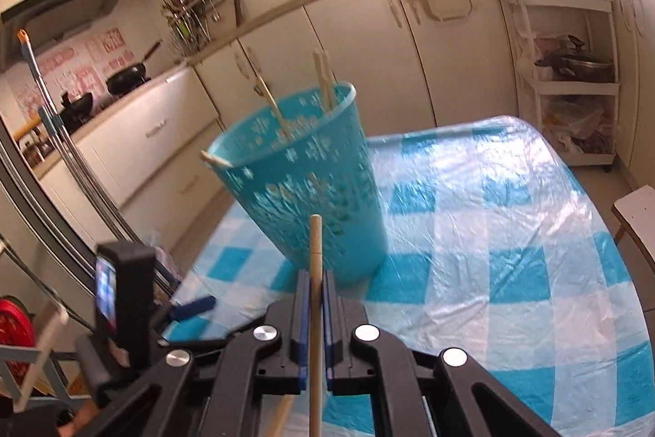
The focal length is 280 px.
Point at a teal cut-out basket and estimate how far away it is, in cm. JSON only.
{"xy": [282, 182], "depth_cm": 17.6}
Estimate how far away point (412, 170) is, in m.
0.352
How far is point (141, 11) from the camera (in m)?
1.353
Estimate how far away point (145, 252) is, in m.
0.151
